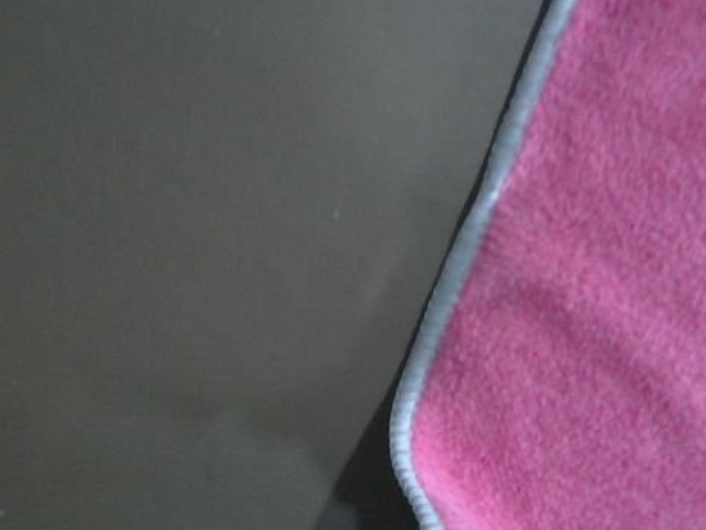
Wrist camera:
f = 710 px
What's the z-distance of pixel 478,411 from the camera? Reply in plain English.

Looks like 19.9 cm.

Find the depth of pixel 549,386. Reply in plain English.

The depth is 19.9 cm.

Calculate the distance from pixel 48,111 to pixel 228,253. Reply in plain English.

Just about 6.0 cm.

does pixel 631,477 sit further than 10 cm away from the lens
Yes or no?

yes

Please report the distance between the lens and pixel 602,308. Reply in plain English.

I'd estimate 19.9 cm.

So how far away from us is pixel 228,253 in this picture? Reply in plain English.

It's roughly 19.4 cm from the lens.

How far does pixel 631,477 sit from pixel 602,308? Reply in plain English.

~4.9 cm

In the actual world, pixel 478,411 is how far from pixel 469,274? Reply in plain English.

Roughly 3.8 cm.

